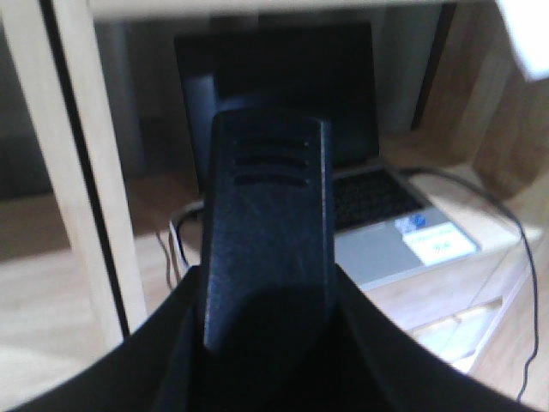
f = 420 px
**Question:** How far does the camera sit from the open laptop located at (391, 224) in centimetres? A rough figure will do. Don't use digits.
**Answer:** Fifty-seven centimetres

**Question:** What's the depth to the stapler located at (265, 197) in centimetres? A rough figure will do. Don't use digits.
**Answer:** Ten centimetres

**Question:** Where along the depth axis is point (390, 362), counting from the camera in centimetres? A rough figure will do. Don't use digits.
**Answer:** Seven centimetres

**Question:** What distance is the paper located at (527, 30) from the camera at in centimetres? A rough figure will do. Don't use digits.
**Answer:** Twenty-nine centimetres

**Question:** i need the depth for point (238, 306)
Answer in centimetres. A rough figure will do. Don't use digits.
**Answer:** Nine centimetres

